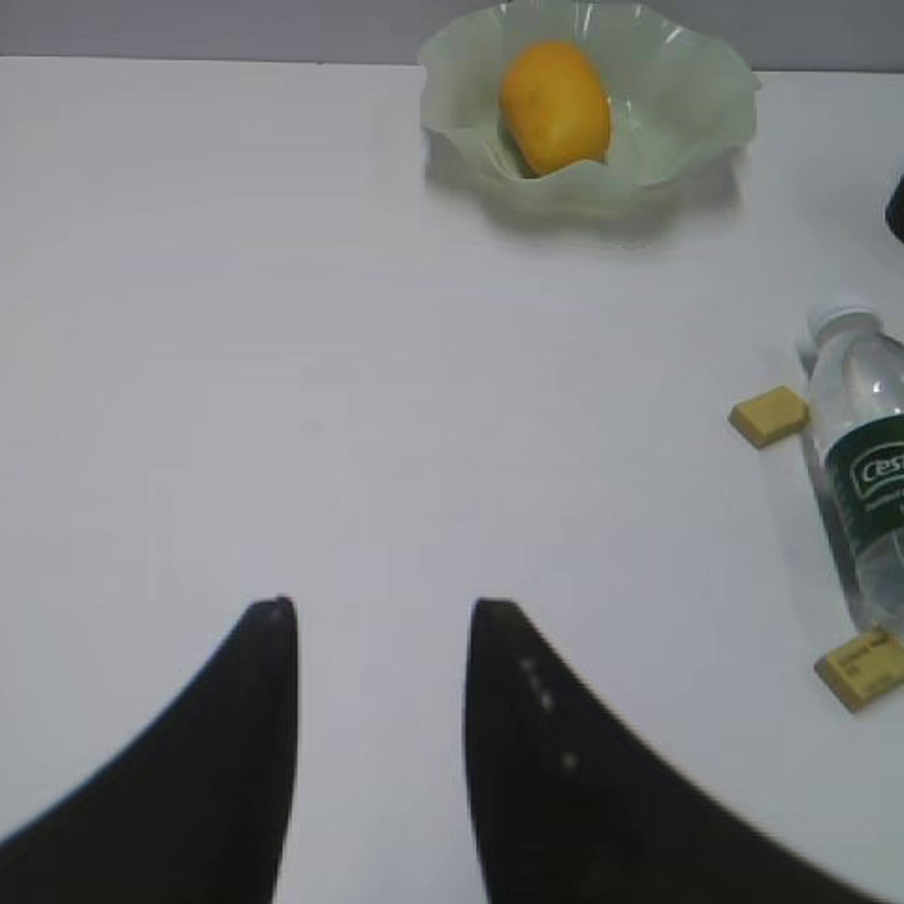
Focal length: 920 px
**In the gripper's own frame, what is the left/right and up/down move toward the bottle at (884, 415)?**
You'd move 0.217 metres to the right and 0.067 metres down.

